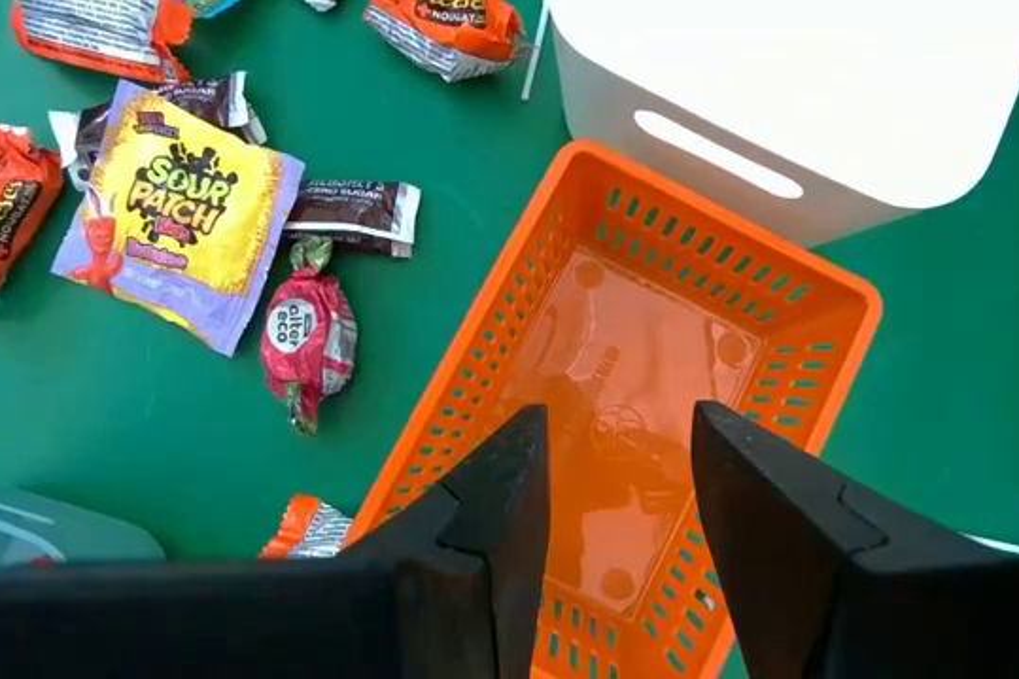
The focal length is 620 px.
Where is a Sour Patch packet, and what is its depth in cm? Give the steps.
Location: (171, 241)
Edges: (137, 303), (218, 129)
Span in pixels = √((218 - 137)² + (303 - 129)²) = 192 px
Physical span ≈ 7.3 cm
Distance from the camera = focal length × physical span / span in pixels = 620 × 7.3 / 192 = 23.6 cm
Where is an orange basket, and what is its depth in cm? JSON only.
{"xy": [655, 309], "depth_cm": 24.5}
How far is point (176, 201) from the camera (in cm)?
22.9
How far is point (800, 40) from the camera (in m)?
0.177
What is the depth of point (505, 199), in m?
0.252
